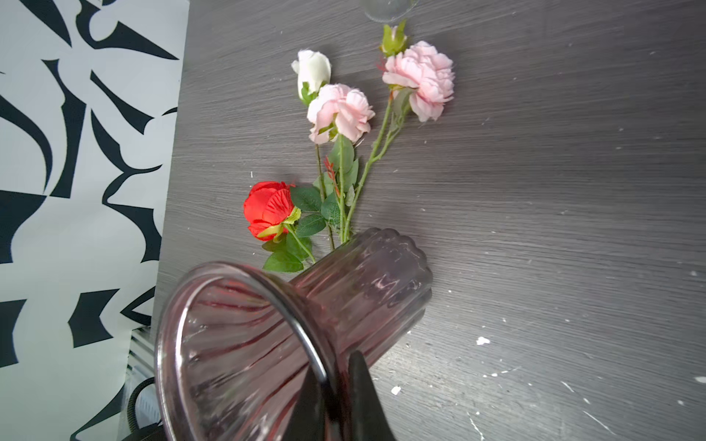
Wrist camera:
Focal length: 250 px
Question: Getting the pink bloom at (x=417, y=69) to the red rose means moving it which way on screen, right or left?
Answer: left

Question: Is the red rose too big across to fit between gripper fingers set to 30 millimeters?
Answer: yes

Question: To get the red rose to the pink bloom, which way does it have to go in the frame: down or up?
Answer: up

